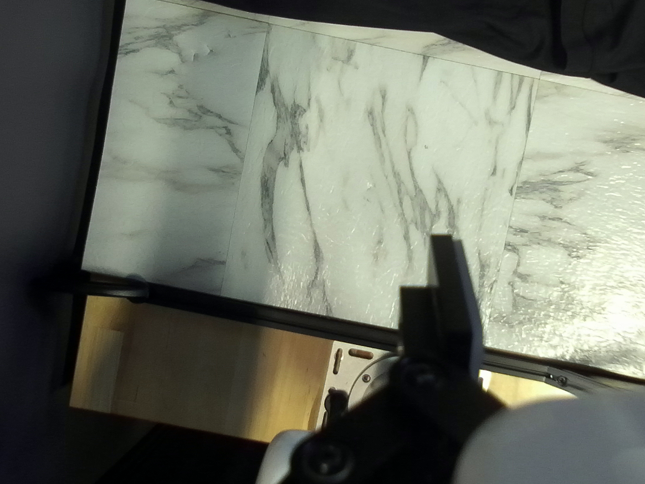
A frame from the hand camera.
Of the spot at pixel <88, 483> and the spot at pixel <471, 366>, which has the smaller depth?
A. the spot at pixel <88, 483>
B. the spot at pixel <471, 366>

B

What's the camera depth reading for the spot at pixel <195, 421>?
A. 111.1 centimetres
B. 70.8 centimetres

B

Quick one: depth of the spot at pixel <529, 29>?
A. 255.3 centimetres
B. 63.6 centimetres
C. 127.4 centimetres
D. 31.7 centimetres

B

Compute the depth of the spot at pixel <270, 234> in camera coordinates.
A. 68.4 centimetres
B. 43.6 centimetres

A

